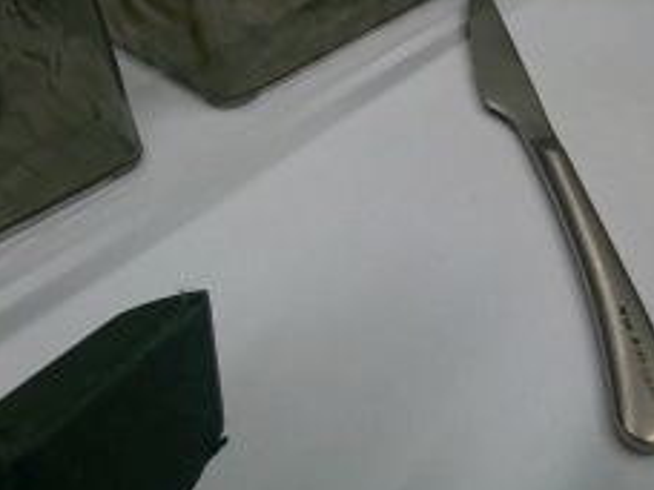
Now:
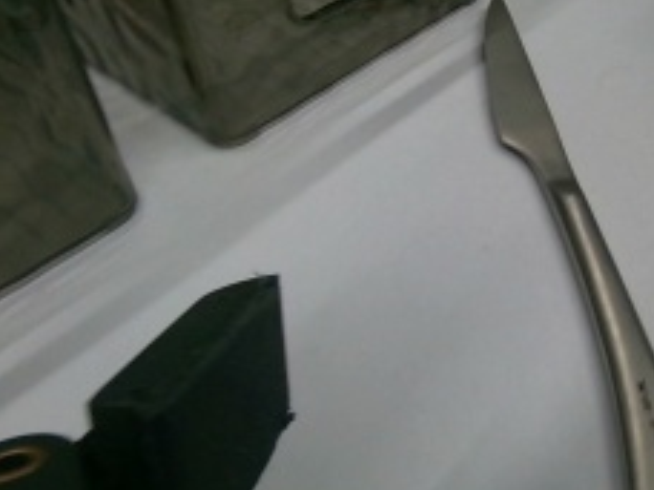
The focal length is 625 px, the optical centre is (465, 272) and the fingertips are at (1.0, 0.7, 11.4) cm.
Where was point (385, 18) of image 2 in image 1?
out of view
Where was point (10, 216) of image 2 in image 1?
[17, 160]
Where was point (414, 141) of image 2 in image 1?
[404, 106]
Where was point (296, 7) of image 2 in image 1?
out of view
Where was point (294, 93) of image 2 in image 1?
[289, 61]
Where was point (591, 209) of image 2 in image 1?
[573, 165]
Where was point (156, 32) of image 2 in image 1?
out of view
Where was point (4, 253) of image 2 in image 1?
[13, 193]
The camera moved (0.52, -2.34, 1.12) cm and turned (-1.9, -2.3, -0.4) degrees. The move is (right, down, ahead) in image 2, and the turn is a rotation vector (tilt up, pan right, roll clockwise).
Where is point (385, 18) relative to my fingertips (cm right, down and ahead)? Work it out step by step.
Match in image 1: out of view, so can't triangulate
Depth by eye ≈ 23.7 cm
Right of the camera = (x − centre x) × depth ÷ focal length = (385 − 465) × 23.7 ÷ 625 = -3.0 cm
Down from the camera = (y − centre y) × depth ÷ focal length = (18 − 272) × 23.7 ÷ 625 = -9.6 cm
Offset = (right, down, depth) − fingertips = (-3.0, -9.6, 23.7) − (1.0, 0.7, 11.4) = (-4.0, -10.3, 12.3) cm
Between the fingers? no
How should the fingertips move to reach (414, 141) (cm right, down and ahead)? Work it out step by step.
Match in image 1: (404, 106)
Lens distortion: small
With the camera's turn undone = (404, 106) rotated by (1.9, 2.3, 0.4) degrees = (430, 84)
Shift in y = 84 − 141 = -57 px
Pixels from centre = 84 − 272 = -188 px
Depth = (focal length × move down − pixels from centre × move ahead) ÷ shift = (625 × (-2.34) − (-188) × 1.12) ÷ (-57) = (-1462.5 − (-210.56)) ÷ (-57) = -1251.94 ÷ (-57) = 22.0 cm
Right of the camera = (x − centre x) × depth ÷ focal length = (414 − 465) × 22.0 ÷ 625 = -1.8 cm
Down from the camera = (y − centre y) × depth ÷ focal length = (141 − 272) × 22.0 ÷ 625 = -4.6 cm
Offset = (right, down, depth) − fingertips = (-1.8, -4.6, 22.0) − (1.0, 0.7, 11.4) = (-2.8, -5.3, 10.6) cm
Between the fingers? no
